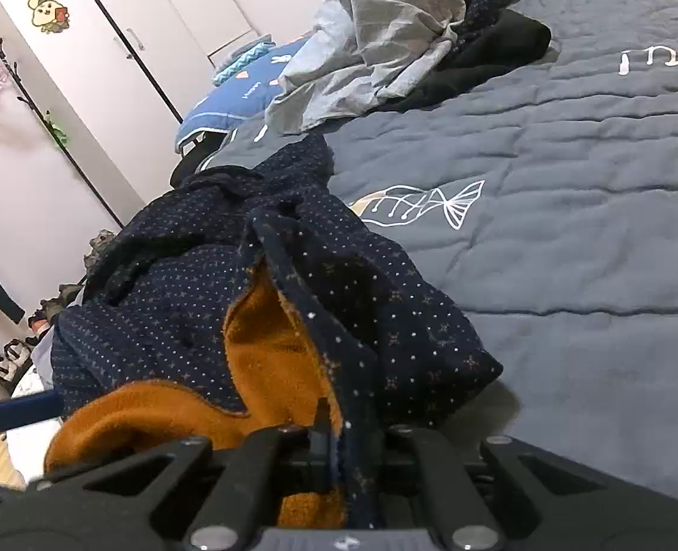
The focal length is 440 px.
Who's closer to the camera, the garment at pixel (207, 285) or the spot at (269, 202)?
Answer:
garment at pixel (207, 285)
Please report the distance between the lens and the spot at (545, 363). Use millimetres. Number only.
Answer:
180
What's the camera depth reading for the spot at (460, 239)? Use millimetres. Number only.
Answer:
272
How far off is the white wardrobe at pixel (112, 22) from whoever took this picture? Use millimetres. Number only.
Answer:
1615
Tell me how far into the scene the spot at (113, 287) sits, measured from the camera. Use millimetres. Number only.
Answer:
351
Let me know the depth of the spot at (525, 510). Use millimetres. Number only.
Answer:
61
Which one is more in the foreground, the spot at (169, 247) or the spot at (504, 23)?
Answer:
spot at (169, 247)
